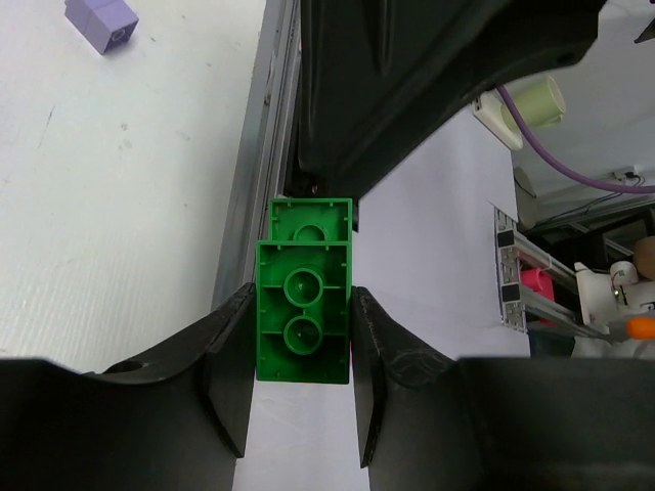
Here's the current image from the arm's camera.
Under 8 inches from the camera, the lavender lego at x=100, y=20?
no
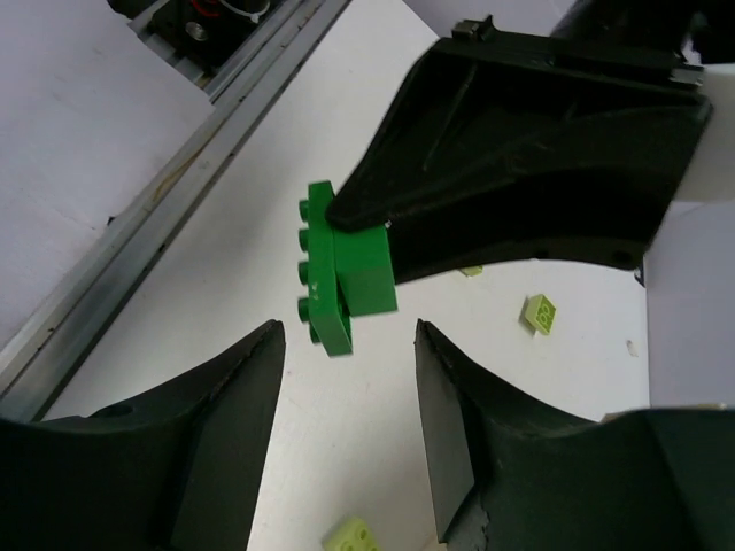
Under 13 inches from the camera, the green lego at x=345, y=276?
yes
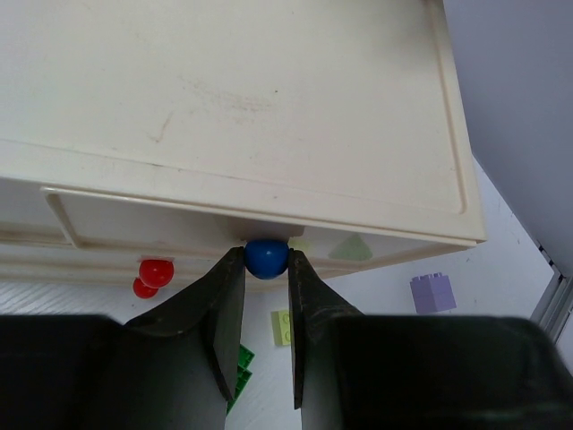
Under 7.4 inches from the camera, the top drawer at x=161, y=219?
yes
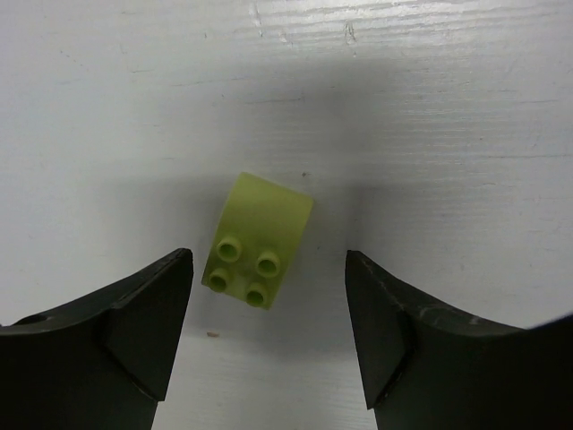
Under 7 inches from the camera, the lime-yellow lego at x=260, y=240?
yes
